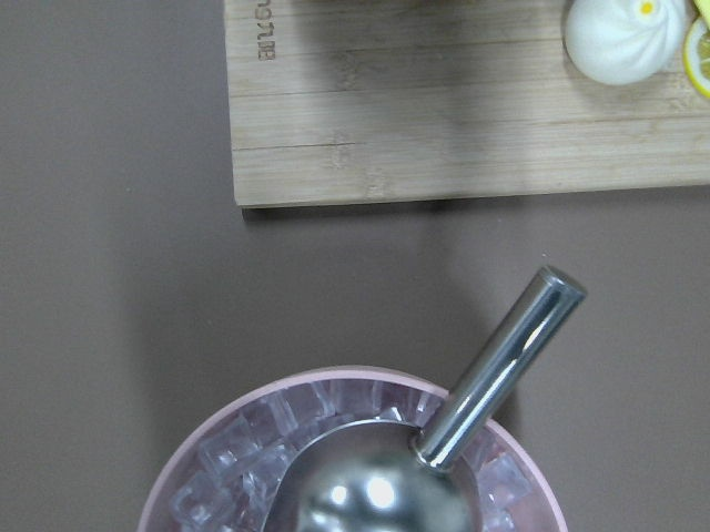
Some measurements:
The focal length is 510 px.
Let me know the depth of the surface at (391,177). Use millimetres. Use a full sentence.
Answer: The z-distance from the camera to the surface at (391,177) is 299 millimetres.
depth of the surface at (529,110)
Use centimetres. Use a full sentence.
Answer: From the viewpoint of this photo, the surface at (529,110) is 29.4 centimetres away.
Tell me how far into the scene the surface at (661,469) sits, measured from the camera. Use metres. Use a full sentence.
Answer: In camera coordinates, the surface at (661,469) has a depth of 0.315 metres.
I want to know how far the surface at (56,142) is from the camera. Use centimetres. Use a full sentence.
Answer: The camera is separated from the surface at (56,142) by 32.0 centimetres.
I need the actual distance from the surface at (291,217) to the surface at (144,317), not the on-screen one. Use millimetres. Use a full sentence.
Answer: The direct distance between the surface at (291,217) and the surface at (144,317) works out to 113 millimetres.
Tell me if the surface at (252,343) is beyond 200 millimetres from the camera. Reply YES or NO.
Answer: YES
